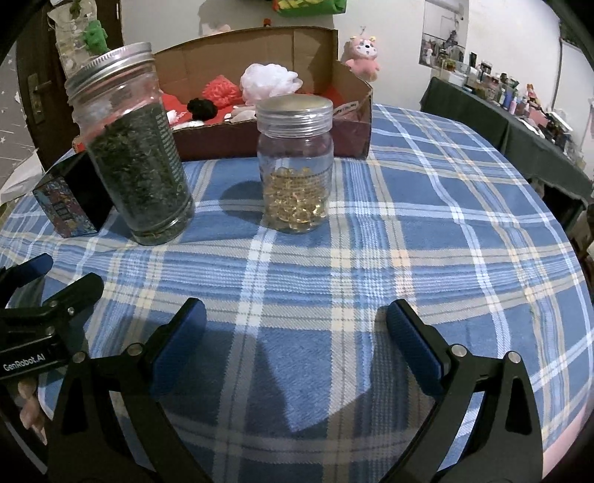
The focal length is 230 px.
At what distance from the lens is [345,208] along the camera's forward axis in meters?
0.161

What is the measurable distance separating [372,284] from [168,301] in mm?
116

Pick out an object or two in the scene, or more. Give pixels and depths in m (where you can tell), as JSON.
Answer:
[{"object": "dark side table", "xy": [517, 125]}, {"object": "small jar", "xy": [295, 164], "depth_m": 0.115}]

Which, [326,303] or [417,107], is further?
[417,107]

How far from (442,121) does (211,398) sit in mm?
494

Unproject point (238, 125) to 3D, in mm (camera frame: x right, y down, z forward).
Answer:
(-49, -96, 177)

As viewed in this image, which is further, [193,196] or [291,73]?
[291,73]

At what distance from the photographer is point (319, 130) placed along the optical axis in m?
0.105

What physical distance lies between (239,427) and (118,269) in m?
0.129

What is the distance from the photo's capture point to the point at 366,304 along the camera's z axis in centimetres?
11.3

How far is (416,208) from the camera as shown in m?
0.161

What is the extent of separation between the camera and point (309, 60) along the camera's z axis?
32.5cm

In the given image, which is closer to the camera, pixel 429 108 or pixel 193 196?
pixel 193 196

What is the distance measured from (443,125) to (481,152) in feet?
0.351

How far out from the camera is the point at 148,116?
0.306 feet

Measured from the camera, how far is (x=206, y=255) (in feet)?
0.441

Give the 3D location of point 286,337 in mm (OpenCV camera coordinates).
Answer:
(-4, 48, 102)

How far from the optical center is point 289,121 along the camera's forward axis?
0.097 metres
